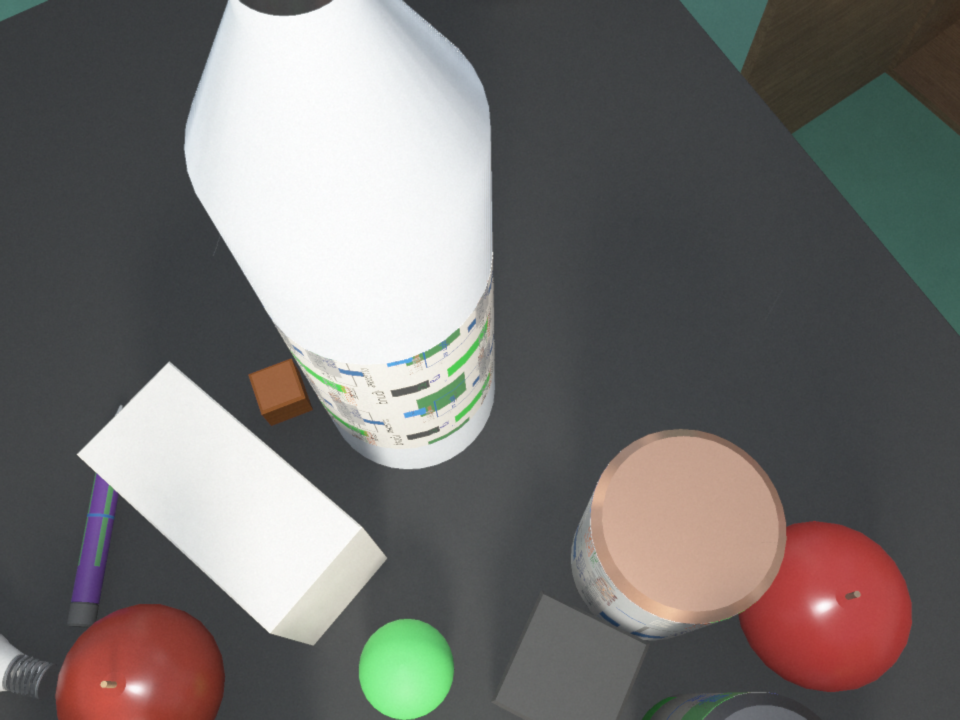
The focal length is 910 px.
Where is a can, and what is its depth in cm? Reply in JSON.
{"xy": [678, 535], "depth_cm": 34.0}
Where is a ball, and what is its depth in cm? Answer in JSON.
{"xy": [406, 669], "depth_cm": 38.9}
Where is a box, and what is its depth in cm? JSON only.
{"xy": [234, 507], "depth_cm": 36.8}
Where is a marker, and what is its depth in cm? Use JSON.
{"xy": [93, 553], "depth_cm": 44.0}
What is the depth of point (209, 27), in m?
0.564
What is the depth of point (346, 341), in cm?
29.9
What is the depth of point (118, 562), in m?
0.450
